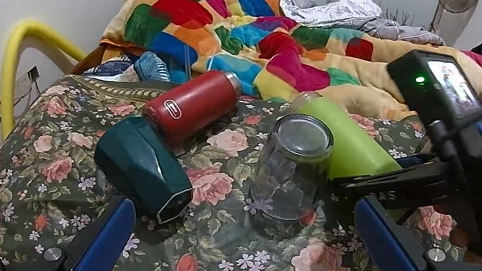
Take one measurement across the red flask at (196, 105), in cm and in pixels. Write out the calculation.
True size ≈ 5.6 cm
Endpoints: (182, 83), (208, 124)
Size in the image = √((208 - 182)² + (124 - 83)²) = 49 px
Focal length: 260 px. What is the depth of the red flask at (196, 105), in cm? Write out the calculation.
Depth = focal length · true size / size in the image = 260 · 5.6 / 49 = 29.7 cm
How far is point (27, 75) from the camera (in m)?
0.927
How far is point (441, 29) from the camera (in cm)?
168.8
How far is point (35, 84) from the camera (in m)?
0.994
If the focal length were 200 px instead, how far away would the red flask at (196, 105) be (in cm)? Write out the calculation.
Depth = focal length · true size / size in the image = 200 · 5.6 / 49 = 22.9 cm
